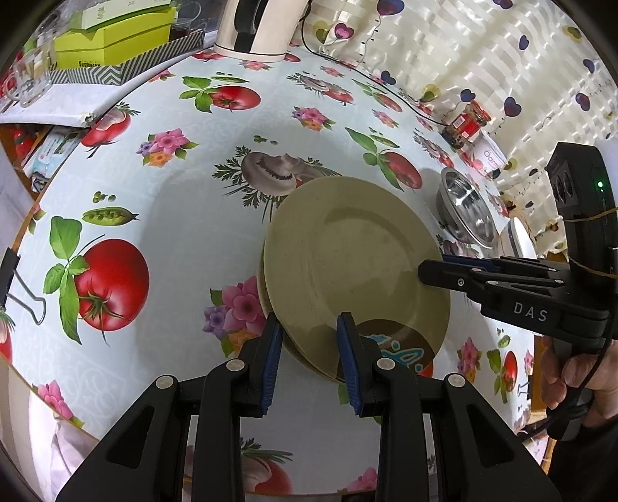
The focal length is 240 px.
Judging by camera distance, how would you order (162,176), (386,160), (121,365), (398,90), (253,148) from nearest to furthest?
(121,365), (162,176), (253,148), (386,160), (398,90)

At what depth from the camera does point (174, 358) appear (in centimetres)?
12.2

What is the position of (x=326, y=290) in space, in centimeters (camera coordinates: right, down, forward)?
(1.1, 1.8, 14.0)

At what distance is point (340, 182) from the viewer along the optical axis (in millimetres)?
164

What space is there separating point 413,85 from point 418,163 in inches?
13.92

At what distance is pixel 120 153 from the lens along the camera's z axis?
0.16m

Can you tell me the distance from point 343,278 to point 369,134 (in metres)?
0.25

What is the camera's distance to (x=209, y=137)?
0.20 m

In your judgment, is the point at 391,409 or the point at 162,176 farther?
the point at 162,176

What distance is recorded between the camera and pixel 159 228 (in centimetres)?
14.9

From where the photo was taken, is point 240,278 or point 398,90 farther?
point 398,90

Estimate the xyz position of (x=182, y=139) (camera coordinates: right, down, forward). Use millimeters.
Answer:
(-120, -115, 185)

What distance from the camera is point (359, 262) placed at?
15.7 centimetres

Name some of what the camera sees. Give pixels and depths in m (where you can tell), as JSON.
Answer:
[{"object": "flowered tablecloth", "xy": [185, 215], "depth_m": 0.161}, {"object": "steel bowl", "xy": [463, 208], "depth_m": 0.300}, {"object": "binder clip", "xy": [22, 293]}, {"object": "white kettle", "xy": [255, 27]}, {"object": "glass", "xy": [31, 76]}]

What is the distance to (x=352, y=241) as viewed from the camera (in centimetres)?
16.0

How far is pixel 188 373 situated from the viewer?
0.12 meters

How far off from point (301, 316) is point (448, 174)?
0.29 metres

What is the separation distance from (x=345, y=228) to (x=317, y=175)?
0.293 feet
